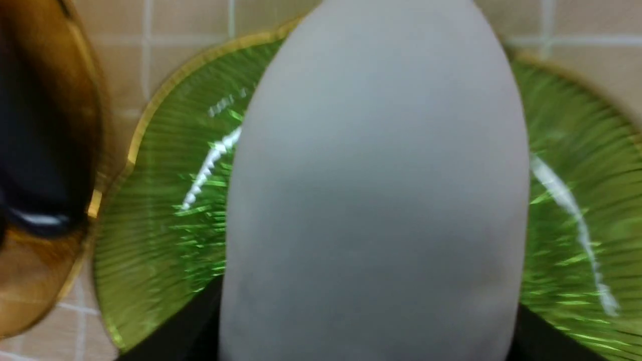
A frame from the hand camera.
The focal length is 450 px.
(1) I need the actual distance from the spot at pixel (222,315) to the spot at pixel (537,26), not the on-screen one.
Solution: about 17.4 centimetres
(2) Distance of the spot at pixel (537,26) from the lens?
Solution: about 19.2 centimetres
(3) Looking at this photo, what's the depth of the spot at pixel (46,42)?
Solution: about 23.7 centimetres
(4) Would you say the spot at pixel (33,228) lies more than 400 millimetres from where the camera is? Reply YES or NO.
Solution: NO
